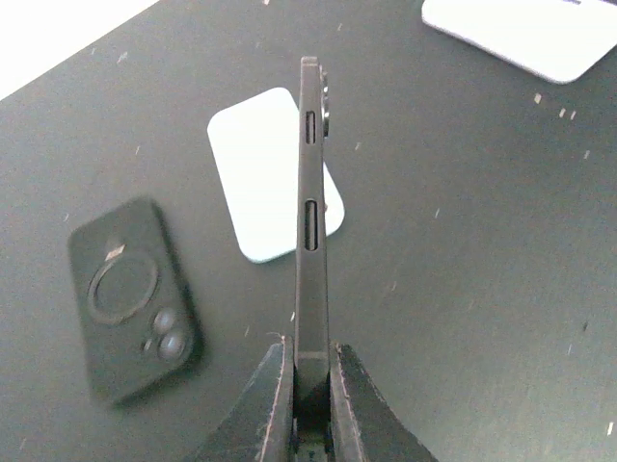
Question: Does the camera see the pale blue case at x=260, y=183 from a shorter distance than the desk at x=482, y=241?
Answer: nope

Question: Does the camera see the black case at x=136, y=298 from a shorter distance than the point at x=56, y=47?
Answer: yep

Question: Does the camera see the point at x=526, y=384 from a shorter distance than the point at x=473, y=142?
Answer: yep

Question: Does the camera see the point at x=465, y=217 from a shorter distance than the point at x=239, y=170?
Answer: yep

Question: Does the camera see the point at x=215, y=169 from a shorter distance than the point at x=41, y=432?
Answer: nope

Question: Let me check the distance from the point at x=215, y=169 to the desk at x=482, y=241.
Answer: 21.2 centimeters

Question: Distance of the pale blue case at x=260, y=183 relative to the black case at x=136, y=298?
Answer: 12.0 centimeters

